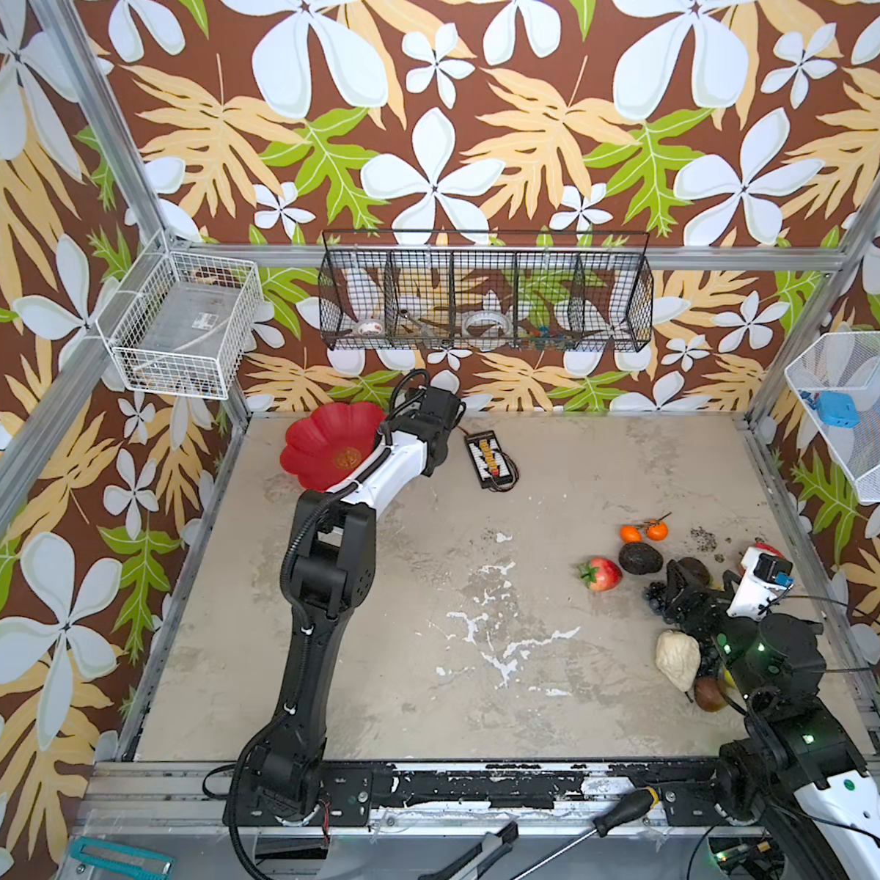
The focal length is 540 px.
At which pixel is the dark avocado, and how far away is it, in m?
(639, 558), 0.943 m
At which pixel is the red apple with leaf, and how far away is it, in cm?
(599, 574), 93.0 cm
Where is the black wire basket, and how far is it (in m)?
(530, 292), 0.985 m
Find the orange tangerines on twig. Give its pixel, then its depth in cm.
(656, 529), 101.1 cm
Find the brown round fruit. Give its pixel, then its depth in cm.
(710, 697), 80.4 cm
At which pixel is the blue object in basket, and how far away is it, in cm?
(837, 408), 87.2 cm
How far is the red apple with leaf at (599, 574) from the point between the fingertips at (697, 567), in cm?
18.7
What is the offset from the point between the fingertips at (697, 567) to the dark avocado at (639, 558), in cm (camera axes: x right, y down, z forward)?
-3.4, 1.4, 16.1
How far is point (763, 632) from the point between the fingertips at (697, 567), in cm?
20.4
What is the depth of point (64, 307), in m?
0.717
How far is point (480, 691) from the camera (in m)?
0.853
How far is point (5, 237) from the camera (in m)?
0.624
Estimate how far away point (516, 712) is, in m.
0.833
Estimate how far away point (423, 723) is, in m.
0.828
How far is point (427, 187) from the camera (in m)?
0.868
